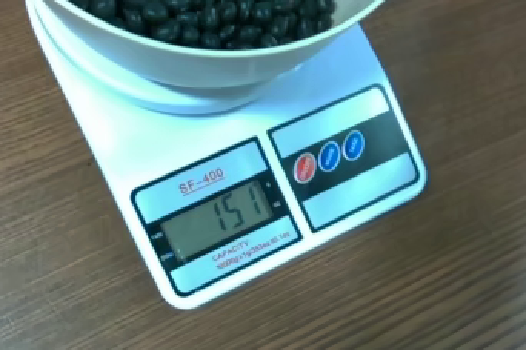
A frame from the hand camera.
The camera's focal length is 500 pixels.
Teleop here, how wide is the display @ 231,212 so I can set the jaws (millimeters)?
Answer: 20 mm
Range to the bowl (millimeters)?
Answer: 168 mm
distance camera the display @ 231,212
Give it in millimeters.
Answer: 240 mm
